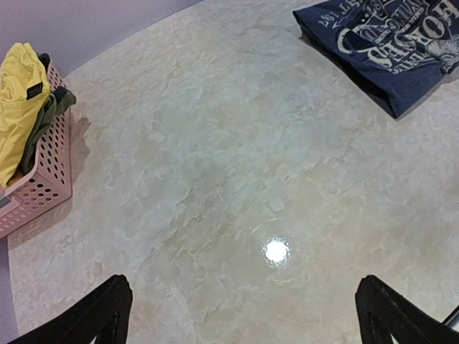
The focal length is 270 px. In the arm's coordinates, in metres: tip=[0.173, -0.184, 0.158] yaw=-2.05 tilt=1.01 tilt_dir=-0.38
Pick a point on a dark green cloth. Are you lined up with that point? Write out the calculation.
Dark green cloth: at (60, 99)
Going straight down, the gripper lands at: (270, 304)
Offset right in the image ≈ -0.286 m
Offset up in the image ≈ 0.242 m
Image right, in the arm's axes = (cos(yaw), sin(yaw)) = (cos(-2.05), sin(-2.05)) = (-0.461, -0.887)
Image up, in the arm's axes = (-sin(yaw), cos(yaw)) = (0.887, -0.461)
Move = offset right · image right + offset up · image up = -0.286 · (-0.461, -0.887) + 0.242 · (0.887, -0.461) = (0.346, 0.142) m
Target = tip + move = (0.173, -0.184) + (0.346, 0.142) = (0.519, -0.042) m
Distance to move = √(0.346² + 0.142²) = 0.374 m
Lined up (within 0.02 m)? 0.374 ≥ 0.02, so no
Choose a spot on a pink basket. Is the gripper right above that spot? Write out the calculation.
Pink basket: at (46, 187)
Going straight down, the gripper lands at: (270, 304)
Offset right in the image ≈ -0.278 m
Offset up in the image ≈ 0.114 m
Image right, in the arm's axes = (cos(yaw), sin(yaw)) = (cos(-2.05), sin(-2.05)) = (-0.461, -0.887)
Image up, in the arm's axes = (-sin(yaw), cos(yaw)) = (0.887, -0.461)
Move = offset right · image right + offset up · image up = -0.278 · (-0.461, -0.887) + 0.114 · (0.887, -0.461) = (0.229, 0.194) m
Target = tip + move = (0.173, -0.184) + (0.229, 0.194) = (0.402, 0.010) m
Distance to move = √(0.229² + 0.194²) = 0.300 m
Lined up (within 0.02 m)? 0.300 ≥ 0.02, so no
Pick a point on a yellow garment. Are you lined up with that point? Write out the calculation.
Yellow garment: at (12, 114)
Going straight down, the gripper lands at: (270, 304)
Offset right in the image ≈ -0.281 m
Offset up in the image ≈ 0.164 m
Image right, in the arm's axes = (cos(yaw), sin(yaw)) = (cos(-2.05), sin(-2.05)) = (-0.461, -0.887)
Image up, in the arm's axes = (-sin(yaw), cos(yaw)) = (0.887, -0.461)
Move = offset right · image right + offset up · image up = -0.281 · (-0.461, -0.887) + 0.164 · (0.887, -0.461) = (0.275, 0.174) m
Target = tip + move = (0.173, -0.184) + (0.275, 0.174) = (0.448, -0.010) m
Distance to move = √(0.275² + 0.174²) = 0.325 m
Lined up (within 0.02 m)? 0.325 ≥ 0.02, so no
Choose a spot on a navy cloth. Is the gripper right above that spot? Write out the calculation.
Navy cloth: at (396, 35)
Going straight down, the gripper lands at: (270, 304)
Offset right in the image ≈ 0.213 m
Offset up in the image ≈ 0.326 m
Image right, in the arm's axes = (cos(yaw), sin(yaw)) = (cos(-2.05), sin(-2.05)) = (-0.461, -0.887)
Image up, in the arm's axes = (-sin(yaw), cos(yaw)) = (0.887, -0.461)
Move = offset right · image right + offset up · image up = 0.213 · (-0.461, -0.887) + 0.326 · (0.887, -0.461) = (0.191, -0.339) m
Target = tip + move = (0.173, -0.184) + (0.191, -0.339) = (0.364, -0.523) m
Distance to move = √(0.191² + (-0.339)²) = 0.389 m
Lined up (within 0.02 m)? 0.389 ≥ 0.02, so no
